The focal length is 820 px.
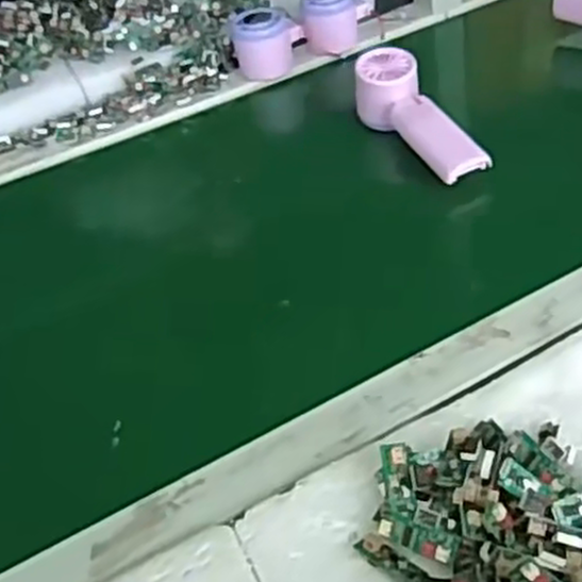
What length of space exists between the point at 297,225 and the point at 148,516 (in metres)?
0.516

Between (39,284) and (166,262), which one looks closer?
(39,284)

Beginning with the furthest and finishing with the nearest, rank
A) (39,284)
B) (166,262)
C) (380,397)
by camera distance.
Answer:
(166,262) → (39,284) → (380,397)

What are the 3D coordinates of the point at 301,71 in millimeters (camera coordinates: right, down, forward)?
(12, -227, 847)

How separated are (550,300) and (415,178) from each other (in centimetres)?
21.8

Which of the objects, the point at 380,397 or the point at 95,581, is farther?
the point at 380,397

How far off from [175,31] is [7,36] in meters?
0.167

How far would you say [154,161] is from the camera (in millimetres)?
889

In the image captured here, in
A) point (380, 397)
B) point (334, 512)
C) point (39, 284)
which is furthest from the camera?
point (39, 284)

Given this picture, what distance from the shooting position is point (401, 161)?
724 millimetres

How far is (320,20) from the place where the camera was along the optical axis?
32.50 inches

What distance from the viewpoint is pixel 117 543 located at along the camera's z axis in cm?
47.3

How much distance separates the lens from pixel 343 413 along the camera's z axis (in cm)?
50.4

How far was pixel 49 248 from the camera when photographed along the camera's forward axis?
82.9 centimetres

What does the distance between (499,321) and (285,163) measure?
462mm

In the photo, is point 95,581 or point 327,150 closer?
point 95,581

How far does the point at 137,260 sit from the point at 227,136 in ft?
0.561

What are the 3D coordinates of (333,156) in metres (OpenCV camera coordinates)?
(0.050, -0.155, 0.942)

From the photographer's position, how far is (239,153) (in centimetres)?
93.3

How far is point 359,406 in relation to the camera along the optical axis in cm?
50.6

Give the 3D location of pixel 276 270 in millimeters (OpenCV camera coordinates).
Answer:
(-15, -24, 941)

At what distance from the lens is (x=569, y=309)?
53.0cm

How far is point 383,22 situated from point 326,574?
60.1 centimetres
